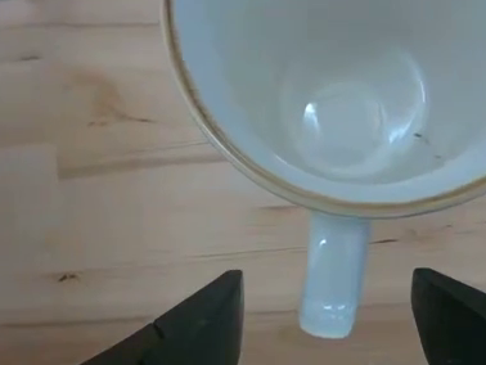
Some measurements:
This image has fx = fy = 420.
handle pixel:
(x=334, y=280)
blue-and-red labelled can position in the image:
Not in view
